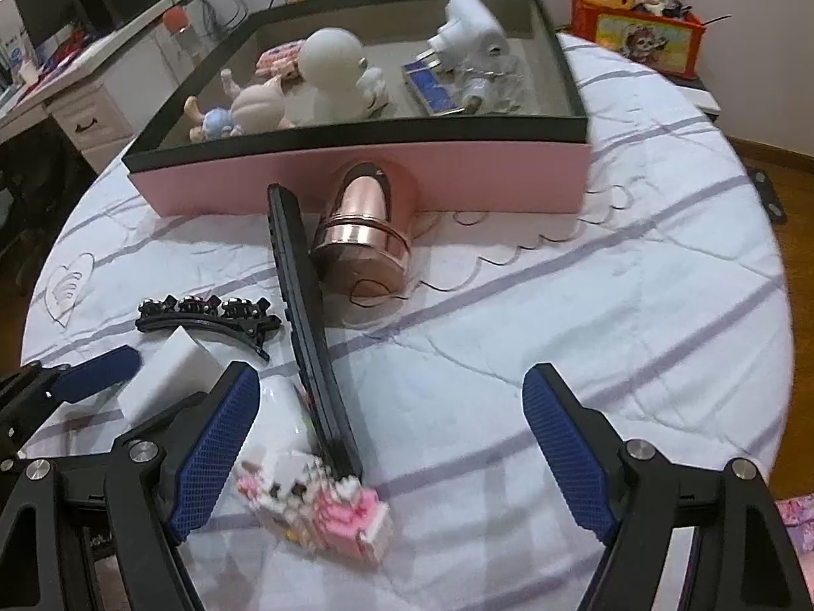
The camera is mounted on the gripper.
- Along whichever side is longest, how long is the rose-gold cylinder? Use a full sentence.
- The overall length of the rose-gold cylinder works out to 0.07 m.
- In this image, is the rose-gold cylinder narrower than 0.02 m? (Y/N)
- N.
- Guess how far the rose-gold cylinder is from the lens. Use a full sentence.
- The distance from the camera to the rose-gold cylinder is 0.17 m.
